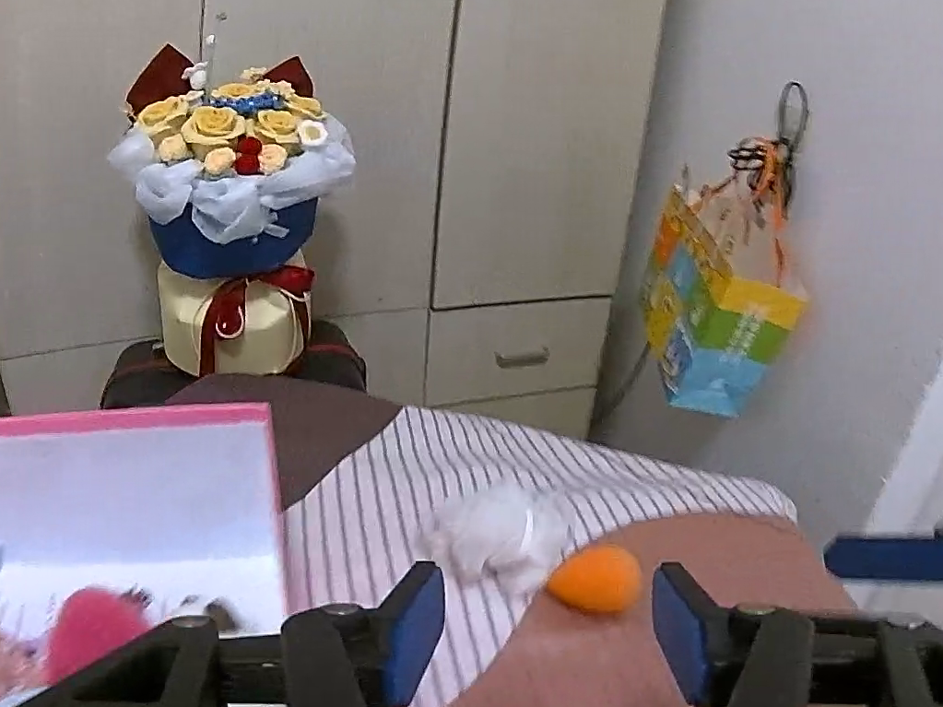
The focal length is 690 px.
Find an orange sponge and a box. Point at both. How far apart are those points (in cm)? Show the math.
Orange sponge: pixel (597, 578), depth ≈ 37.3 cm
Box: pixel (4, 515), depth ≈ 30.1 cm
Gap in the image plane ≈ 33.8 cm
Depth gap = 37.3 - 30.1 = 7.2 cm
Total distance = sqrt(gap in the image plane^2 + depth gap^2) = sqrt(33.8^2 + 7.2^2) = 34.6 cm
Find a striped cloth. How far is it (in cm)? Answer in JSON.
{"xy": [357, 532], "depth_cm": 40.8}
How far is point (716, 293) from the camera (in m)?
0.768
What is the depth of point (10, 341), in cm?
77.2
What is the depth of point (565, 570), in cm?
38.3
